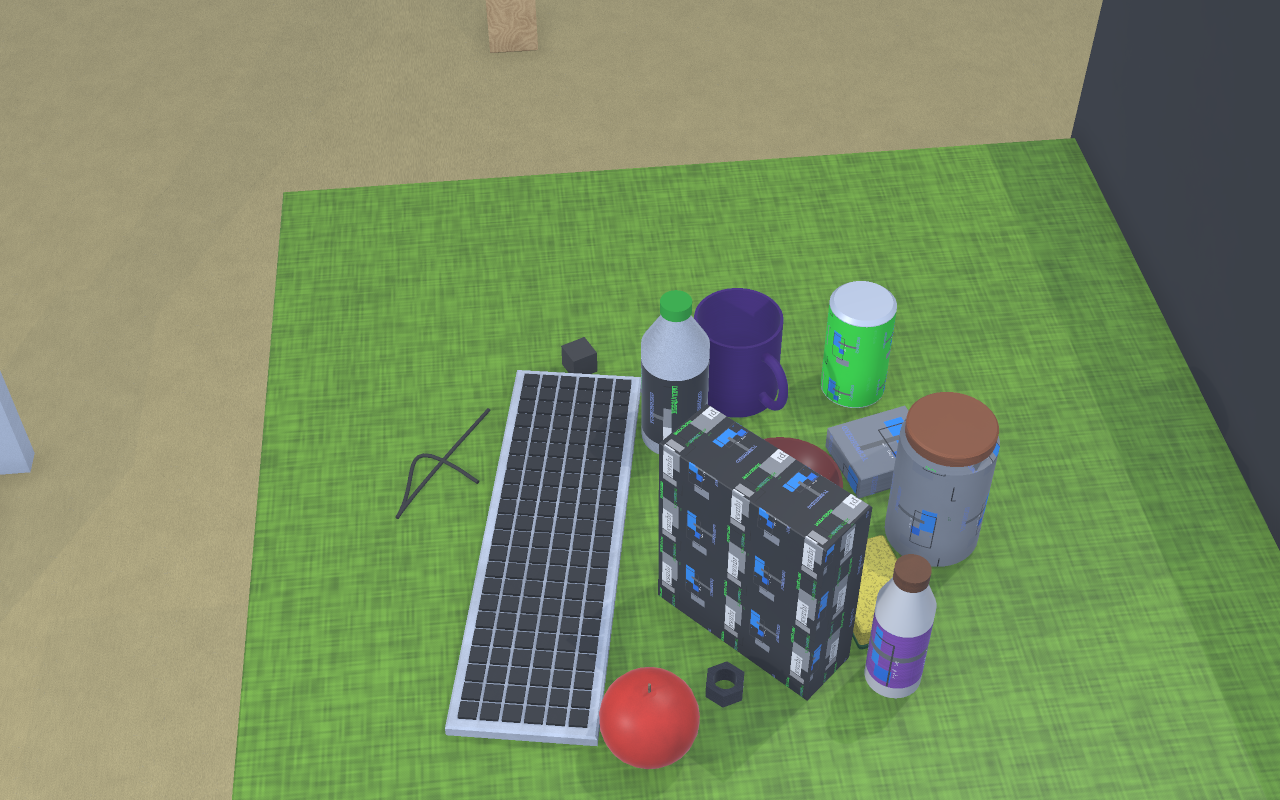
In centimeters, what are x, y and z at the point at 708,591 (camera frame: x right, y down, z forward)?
(6.0, 16.8, 137.7)

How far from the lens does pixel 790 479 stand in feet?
4.161

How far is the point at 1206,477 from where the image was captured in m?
1.543

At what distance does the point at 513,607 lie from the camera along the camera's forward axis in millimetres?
1416

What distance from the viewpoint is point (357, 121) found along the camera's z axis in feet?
11.127

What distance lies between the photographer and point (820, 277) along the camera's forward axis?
1.752 m

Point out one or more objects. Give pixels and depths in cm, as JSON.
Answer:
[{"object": "can", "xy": [858, 343], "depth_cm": 154.1}, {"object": "mug", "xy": [745, 368], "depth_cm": 155.3}]

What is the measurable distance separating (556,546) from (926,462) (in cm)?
35.0

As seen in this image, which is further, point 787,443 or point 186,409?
point 186,409

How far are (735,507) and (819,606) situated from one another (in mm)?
104

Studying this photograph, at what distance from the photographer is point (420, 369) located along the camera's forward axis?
165.4 centimetres

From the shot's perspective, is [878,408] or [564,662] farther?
[878,408]

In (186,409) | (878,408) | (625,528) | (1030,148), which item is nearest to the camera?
(625,528)

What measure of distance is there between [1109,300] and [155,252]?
79.31 inches

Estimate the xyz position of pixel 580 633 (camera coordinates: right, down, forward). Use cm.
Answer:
(-5.3, 20.8, 140.0)

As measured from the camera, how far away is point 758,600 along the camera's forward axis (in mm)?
1327

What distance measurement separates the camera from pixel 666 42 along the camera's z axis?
359.8 centimetres

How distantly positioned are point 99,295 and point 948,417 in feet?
6.850
